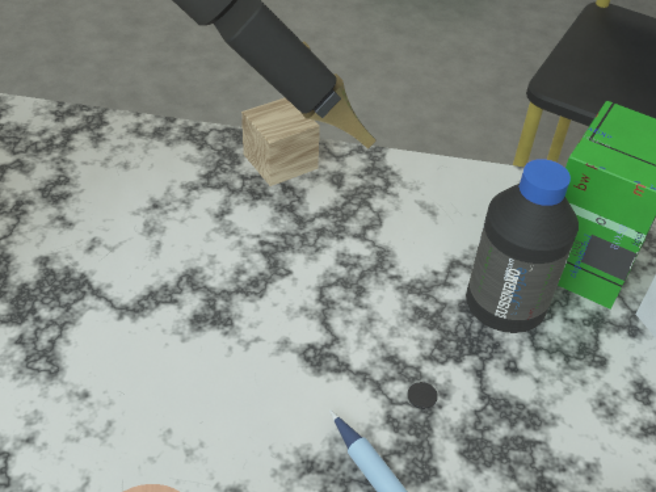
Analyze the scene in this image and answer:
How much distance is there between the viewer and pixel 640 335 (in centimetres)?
58.4

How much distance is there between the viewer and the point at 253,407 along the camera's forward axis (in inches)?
20.83

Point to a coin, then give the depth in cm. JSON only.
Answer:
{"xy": [423, 395], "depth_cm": 53.8}

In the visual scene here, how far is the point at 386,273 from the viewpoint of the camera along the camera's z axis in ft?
2.02

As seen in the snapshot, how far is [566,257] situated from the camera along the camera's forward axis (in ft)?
1.76

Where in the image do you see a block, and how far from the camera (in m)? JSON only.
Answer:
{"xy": [280, 141], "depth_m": 0.649}

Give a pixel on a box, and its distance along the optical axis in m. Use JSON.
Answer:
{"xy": [617, 196], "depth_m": 0.535}

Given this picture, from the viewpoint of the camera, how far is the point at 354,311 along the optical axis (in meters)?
0.59

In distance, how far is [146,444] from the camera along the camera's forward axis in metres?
0.51

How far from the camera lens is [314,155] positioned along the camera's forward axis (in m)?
0.68
